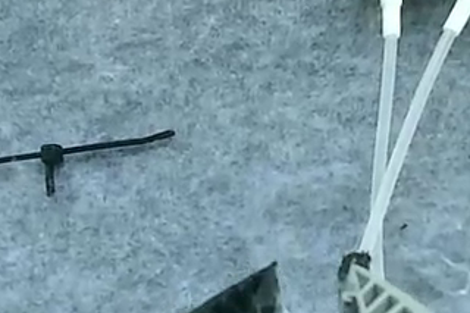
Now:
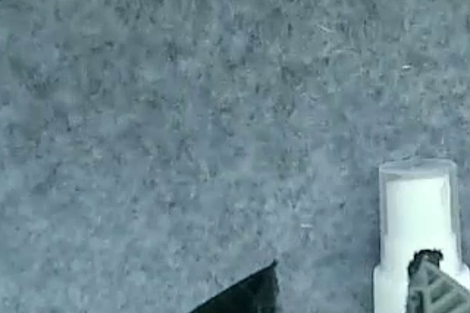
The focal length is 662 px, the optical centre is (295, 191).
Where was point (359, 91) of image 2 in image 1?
out of view
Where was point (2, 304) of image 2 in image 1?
out of view
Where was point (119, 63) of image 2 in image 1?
out of view
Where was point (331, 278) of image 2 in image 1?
out of view
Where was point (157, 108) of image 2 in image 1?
out of view
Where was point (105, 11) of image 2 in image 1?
out of view
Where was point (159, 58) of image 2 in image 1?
out of view
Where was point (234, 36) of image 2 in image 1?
out of view
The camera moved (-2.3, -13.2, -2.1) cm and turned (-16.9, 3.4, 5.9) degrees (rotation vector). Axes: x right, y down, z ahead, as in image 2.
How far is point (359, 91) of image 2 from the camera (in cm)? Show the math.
In image 1: out of view, so can't triangulate
Estimated depth ≈ 15.6 cm
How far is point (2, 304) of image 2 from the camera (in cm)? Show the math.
In image 1: out of view, so can't triangulate
Estimated depth ≈ 17.9 cm
